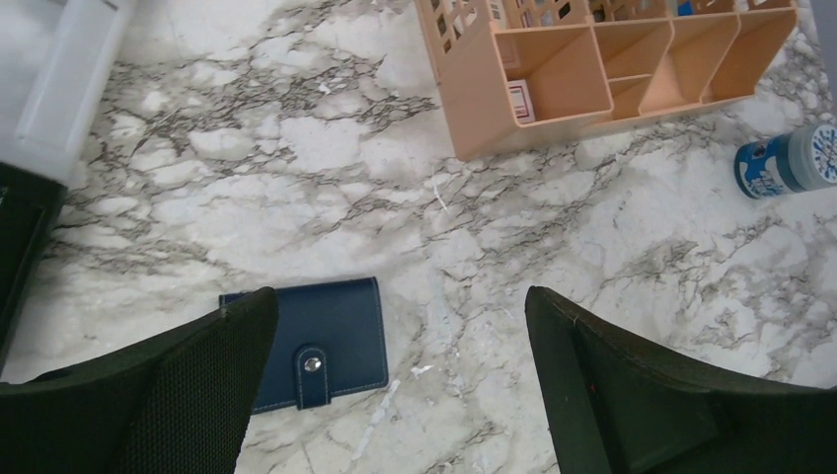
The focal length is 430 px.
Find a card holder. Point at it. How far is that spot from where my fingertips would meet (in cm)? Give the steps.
Where the fingertips would meet: pixel (401, 295), depth ≈ 14.9 cm
Card holder: pixel (327, 359), depth ≈ 28.3 cm
Forward = object depth - fingertip depth = 28.3 - 14.9 = 13.4 cm
Right of the fingertips ≈ -5.6 cm
Down from the fingertips ≈ 5.9 cm
Distance = sqrt(forward^2 + right^2 + down^2) = sqrt(13.4^2 + (-5.6)^2 + 5.9^2) = 15.7 cm
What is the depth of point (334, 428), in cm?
30.1
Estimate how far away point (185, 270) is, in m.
0.277
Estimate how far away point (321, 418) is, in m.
0.299
